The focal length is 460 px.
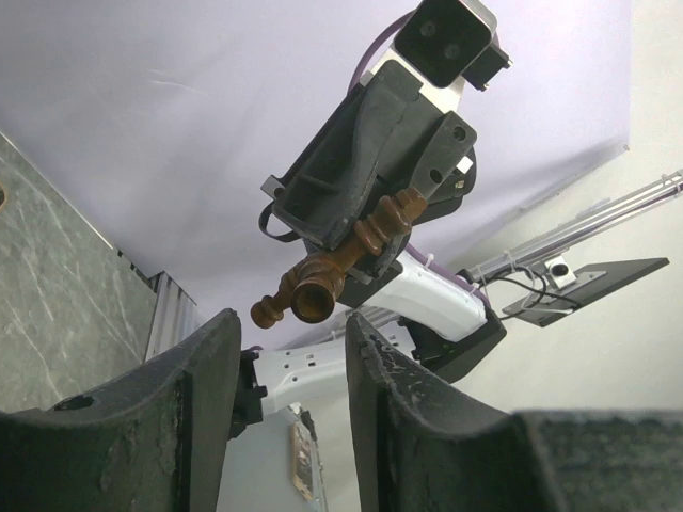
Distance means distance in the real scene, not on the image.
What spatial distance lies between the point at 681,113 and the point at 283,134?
29.35 inches

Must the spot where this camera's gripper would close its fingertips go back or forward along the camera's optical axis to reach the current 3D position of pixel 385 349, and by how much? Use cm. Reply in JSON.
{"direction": "back", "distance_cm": 4.4}

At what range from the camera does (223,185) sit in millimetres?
702

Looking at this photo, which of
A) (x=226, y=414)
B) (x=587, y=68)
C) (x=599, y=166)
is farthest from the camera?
(x=599, y=166)

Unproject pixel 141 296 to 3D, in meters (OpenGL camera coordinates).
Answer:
(-0.299, -0.060, -0.667)

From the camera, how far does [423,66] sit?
267mm

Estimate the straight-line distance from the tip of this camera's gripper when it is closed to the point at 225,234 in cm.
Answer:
63.0

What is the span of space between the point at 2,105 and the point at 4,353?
14.07 inches

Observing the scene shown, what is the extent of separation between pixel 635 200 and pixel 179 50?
2.564 ft

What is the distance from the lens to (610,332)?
4.090ft

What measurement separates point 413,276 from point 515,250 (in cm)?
48.6

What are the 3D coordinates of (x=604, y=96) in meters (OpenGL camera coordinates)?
(0.442, 0.269, -0.806)

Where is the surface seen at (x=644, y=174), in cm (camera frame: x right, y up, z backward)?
(59.2, 16.0, -94.3)

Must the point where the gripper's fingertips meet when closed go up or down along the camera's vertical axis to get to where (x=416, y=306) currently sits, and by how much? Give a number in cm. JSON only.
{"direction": "down", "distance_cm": 3.3}

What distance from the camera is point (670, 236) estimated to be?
107.9 cm

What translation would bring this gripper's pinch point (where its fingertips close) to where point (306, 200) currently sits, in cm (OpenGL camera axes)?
(-0.1, 4.6, -8.3)

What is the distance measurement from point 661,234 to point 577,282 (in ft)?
1.323

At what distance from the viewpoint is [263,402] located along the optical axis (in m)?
0.520

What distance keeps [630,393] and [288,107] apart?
135.8 centimetres

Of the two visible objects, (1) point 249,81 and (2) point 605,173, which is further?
(2) point 605,173

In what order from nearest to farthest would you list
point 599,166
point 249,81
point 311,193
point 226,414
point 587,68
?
point 226,414 < point 311,193 < point 249,81 < point 587,68 < point 599,166

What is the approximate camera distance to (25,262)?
478 mm

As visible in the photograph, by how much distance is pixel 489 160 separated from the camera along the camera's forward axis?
81.0 centimetres

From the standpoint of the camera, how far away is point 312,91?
2.145 ft

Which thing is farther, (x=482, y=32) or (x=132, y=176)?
(x=132, y=176)

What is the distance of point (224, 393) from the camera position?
0.116 meters

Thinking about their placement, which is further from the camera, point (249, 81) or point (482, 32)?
point (249, 81)
